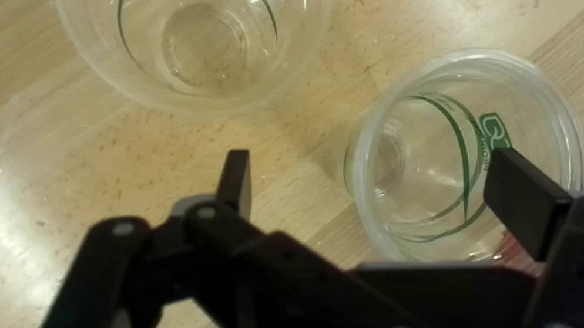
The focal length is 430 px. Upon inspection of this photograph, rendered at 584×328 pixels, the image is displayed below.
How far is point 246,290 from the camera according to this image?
0.301 ft

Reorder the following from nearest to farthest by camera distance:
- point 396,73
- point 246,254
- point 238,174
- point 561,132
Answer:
point 246,254
point 238,174
point 561,132
point 396,73

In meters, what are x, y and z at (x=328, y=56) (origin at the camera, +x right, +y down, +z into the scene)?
(0.023, -0.068, 0.270)

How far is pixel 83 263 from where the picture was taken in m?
0.092

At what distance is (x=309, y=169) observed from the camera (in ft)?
0.891

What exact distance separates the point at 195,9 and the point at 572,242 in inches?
8.93

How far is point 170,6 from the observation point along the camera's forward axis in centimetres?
25.0

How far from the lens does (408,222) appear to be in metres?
0.281

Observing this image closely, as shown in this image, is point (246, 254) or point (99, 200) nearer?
point (246, 254)

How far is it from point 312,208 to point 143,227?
17.6cm

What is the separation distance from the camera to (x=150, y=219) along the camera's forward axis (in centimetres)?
25.6

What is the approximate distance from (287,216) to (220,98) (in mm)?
83

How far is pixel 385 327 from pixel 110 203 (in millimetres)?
217

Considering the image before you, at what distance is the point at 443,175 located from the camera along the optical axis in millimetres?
287

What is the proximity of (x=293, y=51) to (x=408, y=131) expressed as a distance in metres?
0.091

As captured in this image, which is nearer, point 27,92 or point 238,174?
point 238,174

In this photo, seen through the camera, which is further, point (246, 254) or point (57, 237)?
point (57, 237)

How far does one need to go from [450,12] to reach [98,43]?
226 millimetres

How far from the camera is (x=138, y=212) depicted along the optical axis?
0.834 ft

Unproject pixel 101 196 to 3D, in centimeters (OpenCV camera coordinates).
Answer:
(-10.8, 1.8, 25.0)

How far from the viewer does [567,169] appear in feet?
0.630

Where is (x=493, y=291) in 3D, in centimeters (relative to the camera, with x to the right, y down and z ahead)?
(4.0, 2.5, 8.5)

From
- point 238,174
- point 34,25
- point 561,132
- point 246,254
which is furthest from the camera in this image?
point 34,25
